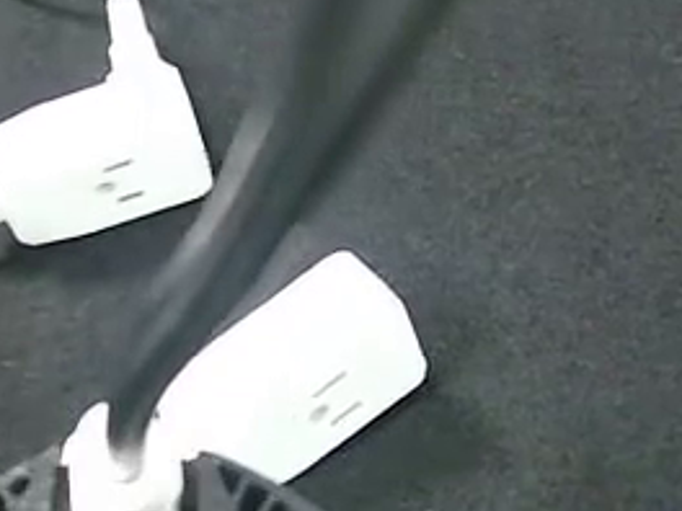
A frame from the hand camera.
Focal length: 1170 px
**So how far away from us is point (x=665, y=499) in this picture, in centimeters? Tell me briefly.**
The distance from the camera to point (x=665, y=499) is 21.6cm.

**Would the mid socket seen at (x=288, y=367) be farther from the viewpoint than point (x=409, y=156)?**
Nope

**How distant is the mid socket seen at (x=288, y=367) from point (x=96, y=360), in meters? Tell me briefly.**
A straight line from point (x=96, y=360) to the mid socket seen at (x=288, y=367) would be 0.050m long.

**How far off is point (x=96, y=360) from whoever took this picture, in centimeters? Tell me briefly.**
Seen from the camera, point (x=96, y=360) lies at a depth of 24.5cm.

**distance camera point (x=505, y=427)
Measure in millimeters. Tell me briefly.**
Point (x=505, y=427) has a depth from the camera of 227mm.

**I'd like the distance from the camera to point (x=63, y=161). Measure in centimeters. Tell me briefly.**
Point (x=63, y=161) sits 25.4cm from the camera.

